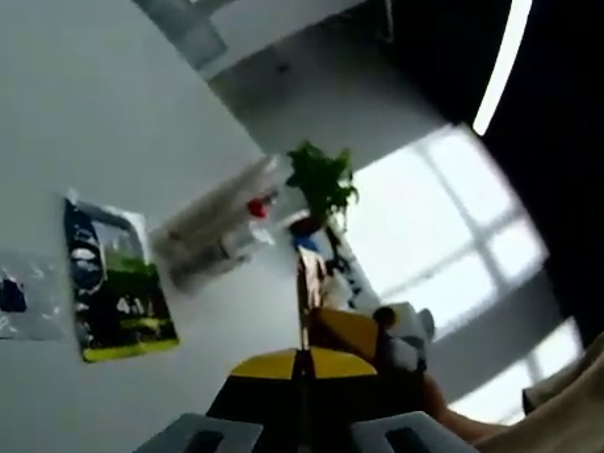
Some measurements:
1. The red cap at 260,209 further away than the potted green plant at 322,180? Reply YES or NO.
NO
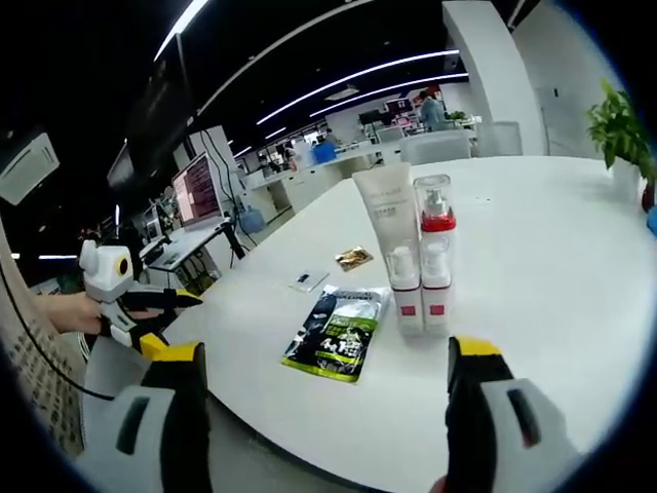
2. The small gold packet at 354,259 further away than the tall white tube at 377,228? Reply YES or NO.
YES
